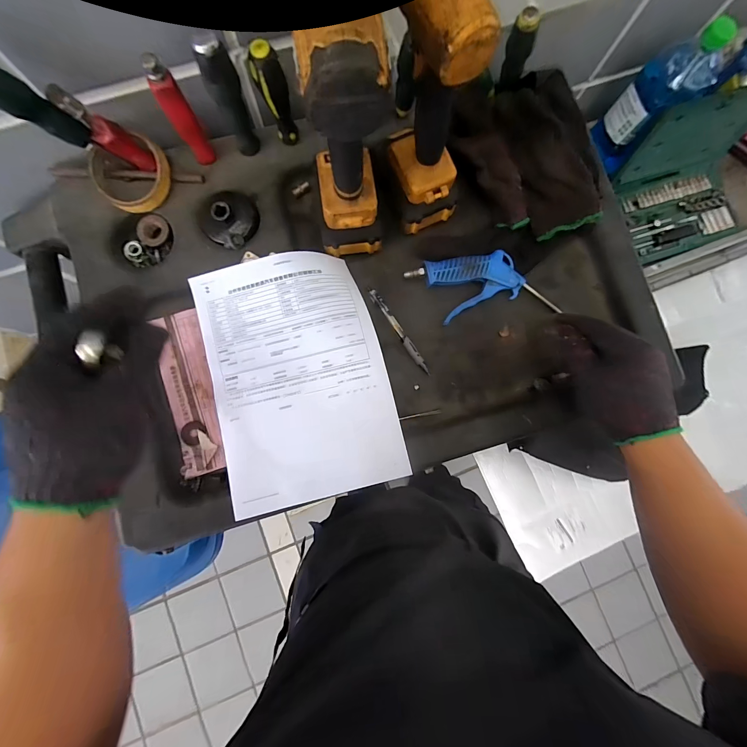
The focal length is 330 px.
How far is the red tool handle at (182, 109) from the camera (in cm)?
36.6
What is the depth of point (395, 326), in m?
0.431
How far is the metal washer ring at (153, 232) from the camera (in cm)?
41.6
